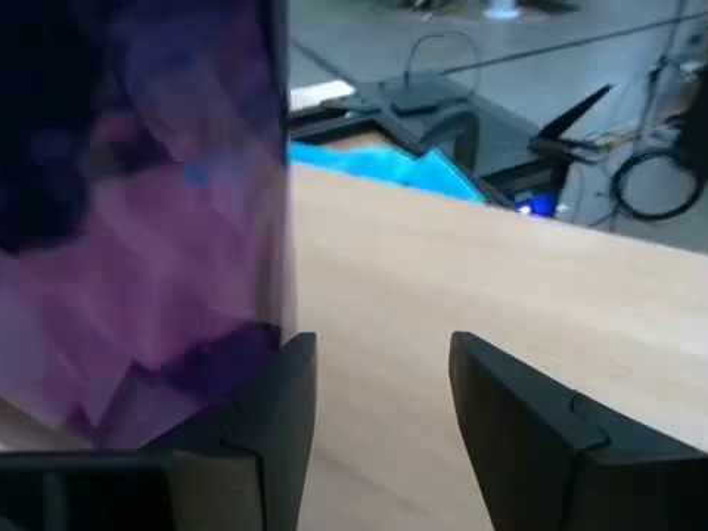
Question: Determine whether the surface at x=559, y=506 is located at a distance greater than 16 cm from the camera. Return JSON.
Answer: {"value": false}

